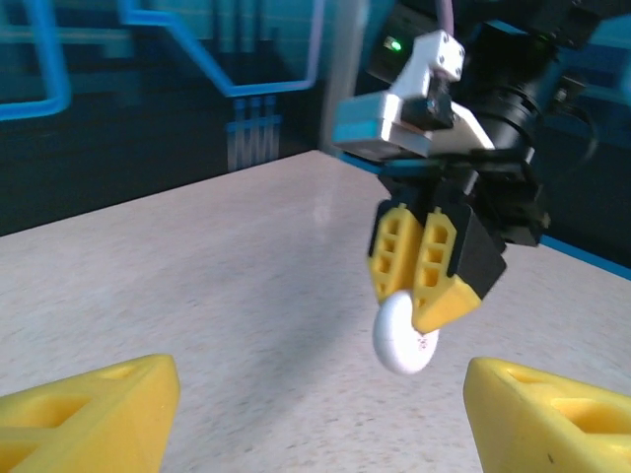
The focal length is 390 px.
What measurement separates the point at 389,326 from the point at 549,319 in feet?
1.191

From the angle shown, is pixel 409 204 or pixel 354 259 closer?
pixel 409 204

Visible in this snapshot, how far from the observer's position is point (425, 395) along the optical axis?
1.163 ft

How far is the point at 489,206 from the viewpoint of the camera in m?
0.219

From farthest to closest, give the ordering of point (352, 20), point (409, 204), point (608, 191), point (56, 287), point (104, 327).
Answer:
point (352, 20), point (608, 191), point (56, 287), point (104, 327), point (409, 204)

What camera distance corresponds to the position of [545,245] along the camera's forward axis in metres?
0.649

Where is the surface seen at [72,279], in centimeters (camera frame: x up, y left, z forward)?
(-4.9, 27.6, 43.2)

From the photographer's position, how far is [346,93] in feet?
2.756

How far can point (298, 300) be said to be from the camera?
1.467 ft

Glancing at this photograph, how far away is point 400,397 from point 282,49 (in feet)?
2.050

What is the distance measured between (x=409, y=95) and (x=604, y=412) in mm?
150

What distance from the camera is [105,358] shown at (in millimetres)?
348

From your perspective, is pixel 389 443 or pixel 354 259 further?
pixel 354 259

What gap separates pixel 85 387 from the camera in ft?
0.240

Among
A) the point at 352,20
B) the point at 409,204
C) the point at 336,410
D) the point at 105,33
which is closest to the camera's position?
the point at 409,204

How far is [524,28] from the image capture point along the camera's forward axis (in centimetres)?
22.2

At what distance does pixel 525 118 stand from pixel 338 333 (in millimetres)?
271

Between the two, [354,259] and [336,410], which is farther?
[354,259]

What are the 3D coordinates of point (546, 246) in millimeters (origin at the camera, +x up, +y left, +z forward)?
(-18, -381, 627)

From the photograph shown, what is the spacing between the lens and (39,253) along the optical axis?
1.519 ft

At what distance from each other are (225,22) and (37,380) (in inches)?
21.49

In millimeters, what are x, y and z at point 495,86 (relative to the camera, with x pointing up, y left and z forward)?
(95, -114, 242)

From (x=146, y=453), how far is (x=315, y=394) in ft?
0.932
